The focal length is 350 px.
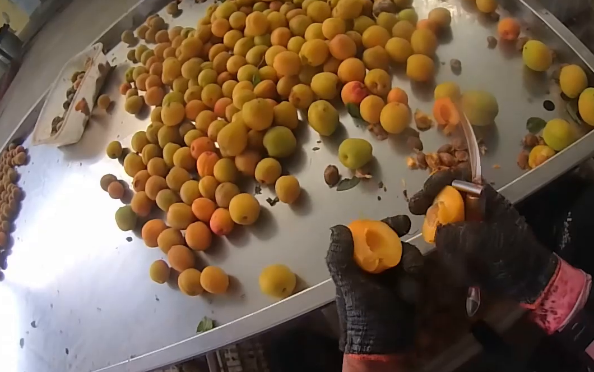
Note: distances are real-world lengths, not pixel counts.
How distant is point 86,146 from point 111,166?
16.5 cm

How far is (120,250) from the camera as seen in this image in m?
0.595

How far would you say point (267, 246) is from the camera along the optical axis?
0.516 metres

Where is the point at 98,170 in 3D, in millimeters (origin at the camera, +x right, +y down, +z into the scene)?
(-483, -39, 733)

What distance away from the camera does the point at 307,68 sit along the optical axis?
21.36 inches

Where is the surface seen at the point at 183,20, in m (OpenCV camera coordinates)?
(-0.315, -0.442, 0.818)

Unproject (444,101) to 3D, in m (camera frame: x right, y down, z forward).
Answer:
(0.201, -0.118, 0.435)

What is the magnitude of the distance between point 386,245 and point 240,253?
0.277 metres

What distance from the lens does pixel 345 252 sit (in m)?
0.289

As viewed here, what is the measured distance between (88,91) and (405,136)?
32.39 inches

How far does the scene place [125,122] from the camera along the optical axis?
0.746 metres

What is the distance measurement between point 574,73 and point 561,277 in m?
0.325

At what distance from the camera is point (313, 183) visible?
50.7 cm

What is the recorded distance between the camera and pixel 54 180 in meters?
0.776

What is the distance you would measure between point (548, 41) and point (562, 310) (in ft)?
1.453

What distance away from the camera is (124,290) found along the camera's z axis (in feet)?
1.836

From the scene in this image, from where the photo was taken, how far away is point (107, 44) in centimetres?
95.4

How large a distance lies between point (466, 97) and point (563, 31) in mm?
209
